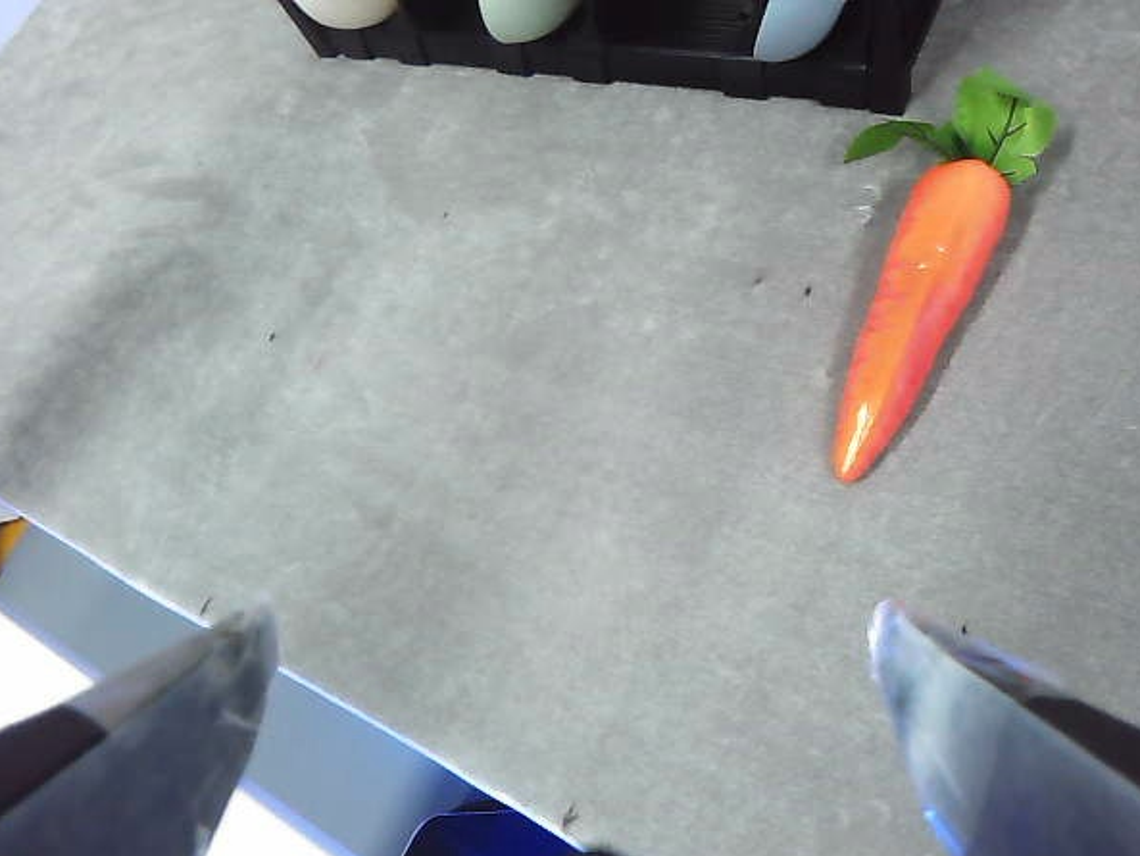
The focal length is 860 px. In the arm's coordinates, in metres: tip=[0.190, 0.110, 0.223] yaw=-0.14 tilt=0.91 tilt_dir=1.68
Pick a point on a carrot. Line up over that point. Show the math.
Carrot: pixel (954, 220)
Spot straight below the gripper: (751, 808)
Gap right in the picture ≈ 0.103 m
Gap up in the picture ≈ 0.209 m
Picture right, in the arm's axes = (cos(yaw), sin(yaw)) = (cos(-0.14), sin(-0.14)) = (0.990, -0.140)
Picture up, in the arm's axes = (-sin(yaw), cos(yaw)) = (0.140, 0.990)
Move = gap right · picture right + gap up · picture up = 0.103 · (0.990, -0.140) + 0.209 · (0.140, 0.990) = (0.131, 0.192) m
Target = tip + move = (0.190, 0.110) + (0.131, 0.192) = (0.321, 0.302) m
Distance to move = √(0.131² + 0.192²) = 0.232 m
Already lined up (within 0.02 m)? 0.232 ≥ 0.02, so no
